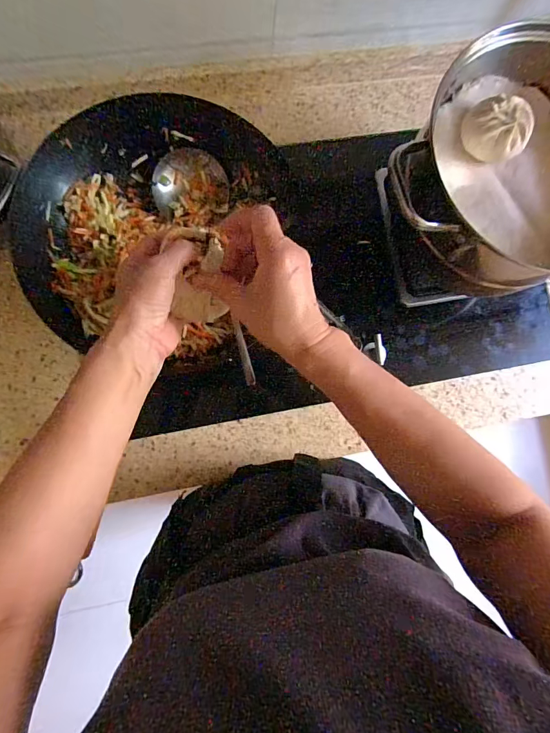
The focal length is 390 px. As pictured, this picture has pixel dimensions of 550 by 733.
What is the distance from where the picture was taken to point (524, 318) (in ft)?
2.00

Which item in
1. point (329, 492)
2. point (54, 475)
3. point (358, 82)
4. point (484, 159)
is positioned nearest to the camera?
point (54, 475)

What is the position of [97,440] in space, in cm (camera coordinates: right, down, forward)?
(-13.6, 5.7, 29.8)

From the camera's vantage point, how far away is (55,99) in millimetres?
557

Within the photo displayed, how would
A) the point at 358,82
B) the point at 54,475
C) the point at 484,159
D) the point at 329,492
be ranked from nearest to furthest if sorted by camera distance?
1. the point at 54,475
2. the point at 329,492
3. the point at 484,159
4. the point at 358,82

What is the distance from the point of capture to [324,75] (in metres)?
0.60

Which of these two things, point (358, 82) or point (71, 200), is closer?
point (71, 200)

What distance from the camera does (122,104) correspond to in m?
0.46

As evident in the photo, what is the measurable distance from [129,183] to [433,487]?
49.3 centimetres

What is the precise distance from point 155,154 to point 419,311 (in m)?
0.43

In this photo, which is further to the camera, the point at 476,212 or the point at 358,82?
the point at 358,82

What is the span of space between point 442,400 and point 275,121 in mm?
509

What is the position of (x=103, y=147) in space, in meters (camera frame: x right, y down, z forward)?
(-0.205, -0.261, 0.472)

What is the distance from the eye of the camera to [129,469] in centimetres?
55.6

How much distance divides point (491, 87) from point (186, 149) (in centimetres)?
37.5

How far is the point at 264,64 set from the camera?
1.889ft

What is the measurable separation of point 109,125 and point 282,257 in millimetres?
320

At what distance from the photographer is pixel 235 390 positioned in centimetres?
49.2

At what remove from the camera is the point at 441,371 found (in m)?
0.60

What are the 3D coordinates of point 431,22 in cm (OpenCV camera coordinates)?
(22.6, -49.8, 57.0)

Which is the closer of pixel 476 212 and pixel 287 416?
pixel 476 212

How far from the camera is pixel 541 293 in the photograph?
622 mm

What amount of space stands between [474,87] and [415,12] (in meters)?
0.20
